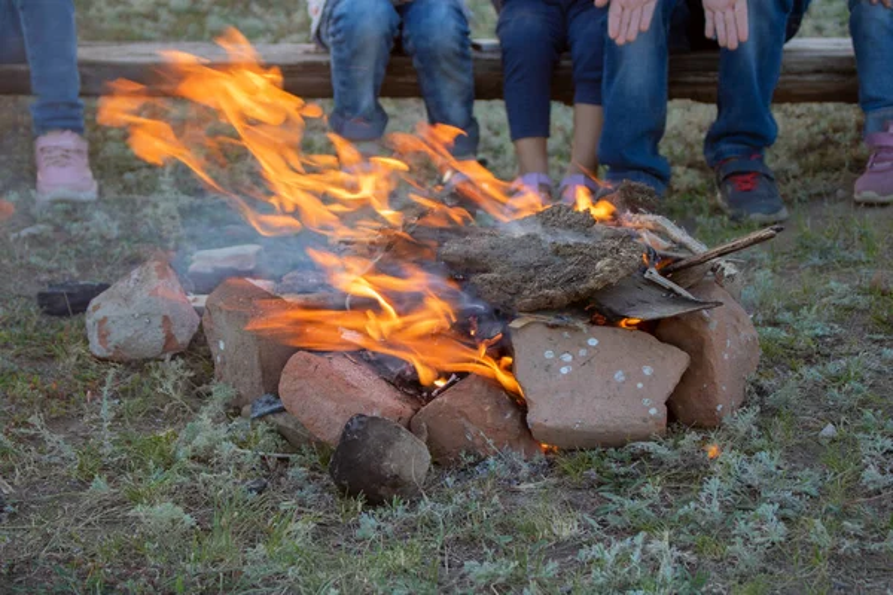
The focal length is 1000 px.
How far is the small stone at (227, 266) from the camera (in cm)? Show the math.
Endpoints: (187, 273), (257, 263)
Physical span ≈ 29.3 cm
Span in the image = √((257 - 187)² + (273 - 263)²) = 71 px
Depth = focal length × physical span / span in the image = 1000 × 29.3 / 71 = 412.7 cm
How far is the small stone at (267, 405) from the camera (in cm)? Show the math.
Endpoints: (249, 415), (283, 405)
Physical span ≈ 11.1 cm
Span in the image = √((283 - 249)² + (415 - 405)²) = 35 px
Depth = focal length × physical span / span in the image = 1000 × 11.1 / 35 = 317.1 cm
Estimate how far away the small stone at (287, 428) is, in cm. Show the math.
Endpoints: (263, 417), (319, 444)
Physical span ≈ 18.7 cm
Span in the image = √((319 - 263)² + (444 - 417)²) = 62 px
Depth = focal length × physical span / span in the image = 1000 × 18.7 / 62 = 301.6 cm
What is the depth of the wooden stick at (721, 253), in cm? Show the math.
Endpoints: (660, 273), (783, 227)
Physical span ≈ 39.6 cm
Span in the image = √((783 - 660)² + (273 - 227)²) = 131 px
Depth = focal length × physical span / span in the image = 1000 × 39.6 / 131 = 302.3 cm
